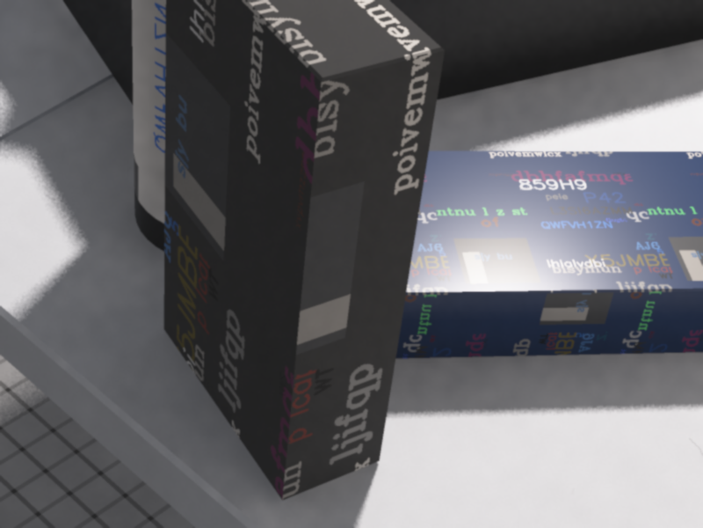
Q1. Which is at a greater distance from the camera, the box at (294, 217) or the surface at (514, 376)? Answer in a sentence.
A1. The surface at (514, 376) is further.

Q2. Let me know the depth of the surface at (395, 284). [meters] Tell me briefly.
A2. 0.438 metres from the camera.

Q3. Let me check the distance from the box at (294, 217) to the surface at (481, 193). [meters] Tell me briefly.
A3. Estimated: 0.174 metres.

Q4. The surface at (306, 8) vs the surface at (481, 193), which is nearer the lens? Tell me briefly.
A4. Should be the surface at (306, 8).

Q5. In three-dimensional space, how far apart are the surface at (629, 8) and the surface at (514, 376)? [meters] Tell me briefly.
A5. ~0.243 metres

